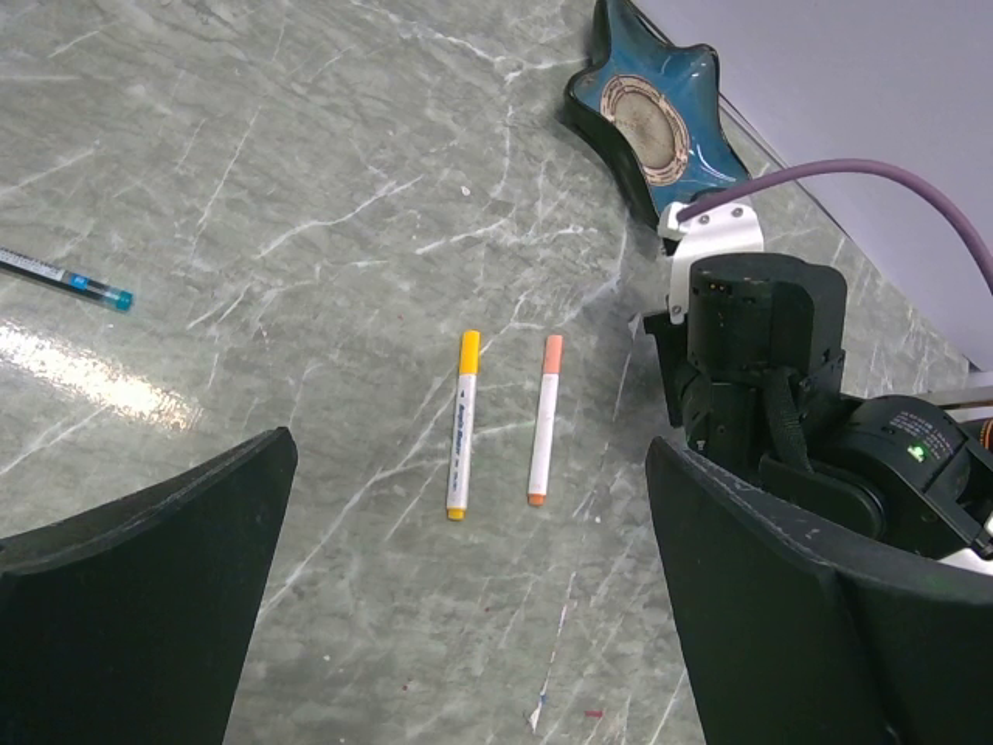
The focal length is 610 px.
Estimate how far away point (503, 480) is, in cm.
40.8
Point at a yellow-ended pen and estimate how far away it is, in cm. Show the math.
Pixel: (456, 503)
Edge pixels: (455, 519), (471, 330)
Size in pixels = √((471 - 455)² + (519 - 330)²) = 190 px
Real size ≈ 12.4 cm
Distance = focal length · real size / size in pixels = 610 · 12.4 / 190 = 39.8 cm
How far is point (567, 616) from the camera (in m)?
0.416
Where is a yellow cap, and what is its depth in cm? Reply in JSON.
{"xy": [470, 340], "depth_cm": 41.0}
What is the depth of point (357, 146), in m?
0.394
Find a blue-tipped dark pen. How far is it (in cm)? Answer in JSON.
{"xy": [33, 264], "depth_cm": 28.4}
